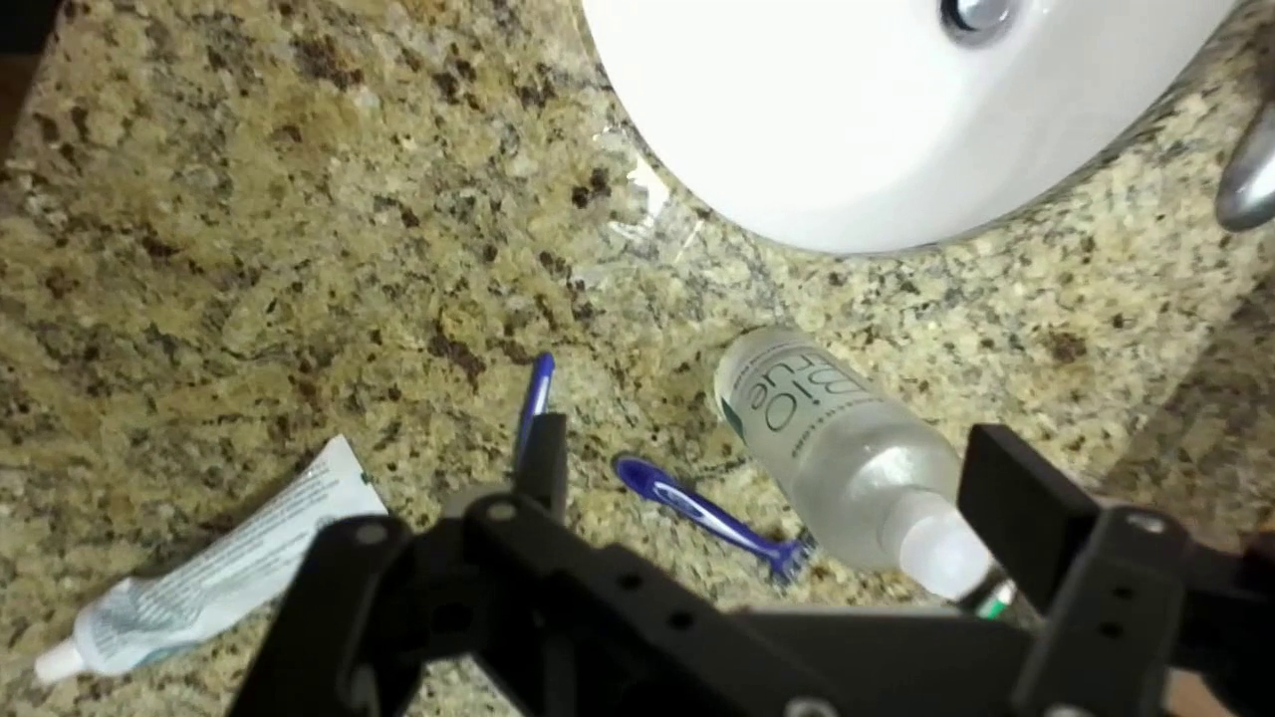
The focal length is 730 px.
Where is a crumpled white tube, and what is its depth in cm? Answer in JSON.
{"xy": [229, 568], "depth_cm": 33.3}
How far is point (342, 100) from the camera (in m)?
0.299
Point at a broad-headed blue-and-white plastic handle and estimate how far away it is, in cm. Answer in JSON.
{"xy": [696, 510], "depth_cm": 38.2}
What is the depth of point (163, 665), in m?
0.368
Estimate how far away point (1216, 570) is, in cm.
11.3
